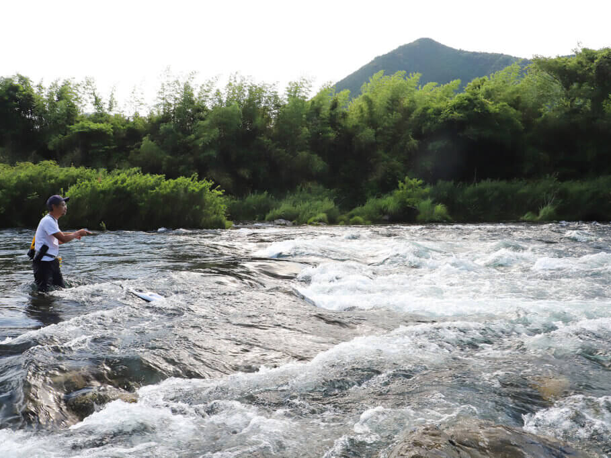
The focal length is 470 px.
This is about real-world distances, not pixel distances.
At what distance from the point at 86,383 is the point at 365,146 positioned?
26524 mm

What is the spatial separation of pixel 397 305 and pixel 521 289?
209 centimetres

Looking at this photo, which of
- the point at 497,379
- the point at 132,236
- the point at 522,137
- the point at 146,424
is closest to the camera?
the point at 146,424

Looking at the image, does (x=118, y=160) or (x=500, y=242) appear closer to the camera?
(x=500, y=242)

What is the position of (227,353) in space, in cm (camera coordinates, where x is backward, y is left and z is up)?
(-442, 73, -117)

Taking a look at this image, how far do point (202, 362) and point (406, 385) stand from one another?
1765 millimetres

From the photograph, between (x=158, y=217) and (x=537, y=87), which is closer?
(x=158, y=217)

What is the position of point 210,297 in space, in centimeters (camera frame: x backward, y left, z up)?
(-645, 129, -94)

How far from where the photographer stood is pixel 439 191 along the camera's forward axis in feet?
82.4

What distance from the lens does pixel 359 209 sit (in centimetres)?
2392

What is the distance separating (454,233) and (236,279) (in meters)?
9.44

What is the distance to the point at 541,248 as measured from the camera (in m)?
10.7

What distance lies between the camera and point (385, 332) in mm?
5024

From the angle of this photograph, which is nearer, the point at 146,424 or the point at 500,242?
the point at 146,424

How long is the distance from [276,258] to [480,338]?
5542 millimetres

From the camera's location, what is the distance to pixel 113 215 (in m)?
16.1

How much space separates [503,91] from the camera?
29.1m

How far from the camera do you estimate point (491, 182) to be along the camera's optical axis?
26.0 metres

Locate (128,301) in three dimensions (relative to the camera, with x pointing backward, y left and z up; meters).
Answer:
(-6.07, 2.28, -0.93)

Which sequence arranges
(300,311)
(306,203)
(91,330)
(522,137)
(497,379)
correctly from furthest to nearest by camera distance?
1. (522,137)
2. (306,203)
3. (300,311)
4. (91,330)
5. (497,379)

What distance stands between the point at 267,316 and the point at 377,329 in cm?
135

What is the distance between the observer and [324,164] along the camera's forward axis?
90.7 ft

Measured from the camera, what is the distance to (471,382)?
3.67 m
